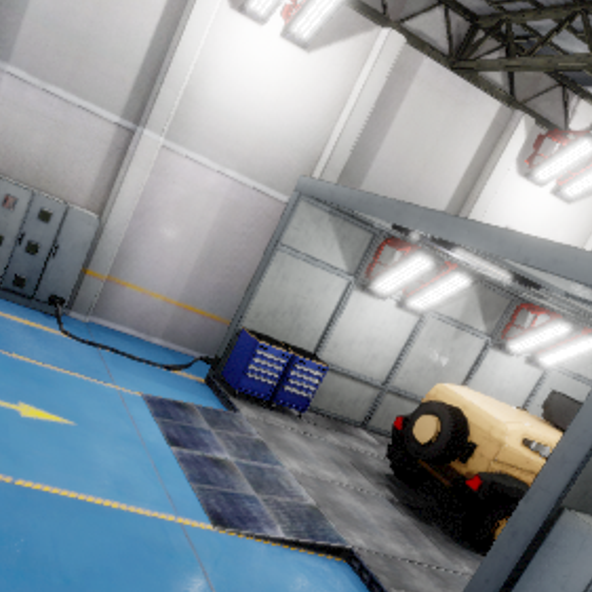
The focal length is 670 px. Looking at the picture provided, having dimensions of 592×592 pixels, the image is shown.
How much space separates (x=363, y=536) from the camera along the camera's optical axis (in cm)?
927

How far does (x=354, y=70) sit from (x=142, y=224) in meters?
5.54

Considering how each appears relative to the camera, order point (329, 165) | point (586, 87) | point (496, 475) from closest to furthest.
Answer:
point (496, 475), point (329, 165), point (586, 87)

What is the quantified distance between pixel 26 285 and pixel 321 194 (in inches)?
233

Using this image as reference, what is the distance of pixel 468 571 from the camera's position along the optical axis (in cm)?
994

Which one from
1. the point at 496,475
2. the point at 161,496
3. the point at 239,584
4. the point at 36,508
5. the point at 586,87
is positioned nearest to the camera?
the point at 36,508

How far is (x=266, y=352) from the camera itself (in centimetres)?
1302

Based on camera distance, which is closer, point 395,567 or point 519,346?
point 395,567

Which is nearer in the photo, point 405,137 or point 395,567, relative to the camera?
point 395,567

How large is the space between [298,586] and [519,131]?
42.6ft

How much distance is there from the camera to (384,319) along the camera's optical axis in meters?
15.0

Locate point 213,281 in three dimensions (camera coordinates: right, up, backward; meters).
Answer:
(-1.92, 0.29, -15.20)

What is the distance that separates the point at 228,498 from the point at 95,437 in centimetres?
194

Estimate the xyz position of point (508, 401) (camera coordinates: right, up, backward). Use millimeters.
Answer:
(4918, -2625, -17266)

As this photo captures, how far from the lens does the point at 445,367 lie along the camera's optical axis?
16.1 meters

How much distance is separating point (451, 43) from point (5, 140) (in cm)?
974

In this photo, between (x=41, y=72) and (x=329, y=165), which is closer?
(x=41, y=72)

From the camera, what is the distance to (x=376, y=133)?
1592 centimetres

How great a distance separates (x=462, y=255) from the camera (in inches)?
407

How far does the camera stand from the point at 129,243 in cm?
1411

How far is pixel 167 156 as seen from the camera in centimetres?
1398

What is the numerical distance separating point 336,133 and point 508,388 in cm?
729

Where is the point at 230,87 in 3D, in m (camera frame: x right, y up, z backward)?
(-1.44, 4.18, -14.18)
